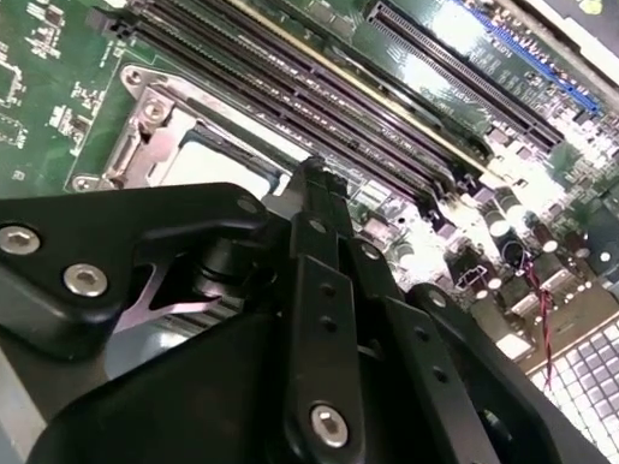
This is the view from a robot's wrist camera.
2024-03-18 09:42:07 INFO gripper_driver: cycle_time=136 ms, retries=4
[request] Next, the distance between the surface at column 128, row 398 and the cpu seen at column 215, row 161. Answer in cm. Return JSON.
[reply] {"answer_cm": 13}
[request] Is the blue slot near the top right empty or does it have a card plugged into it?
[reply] The blue slot looks empty, with no card plugged into it.
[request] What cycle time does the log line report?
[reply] The log line reports a cycle time of 136 ms.
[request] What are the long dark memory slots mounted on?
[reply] The long dark memory slots are mounted on a green circuit board.
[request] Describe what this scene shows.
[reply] A black robotic gripper with visible metal screws reaches over computer hardware. Around it are a silver metal socket frame, long slots and many small electronic components. A thin red wire and a metal grille can be seen on the right side.
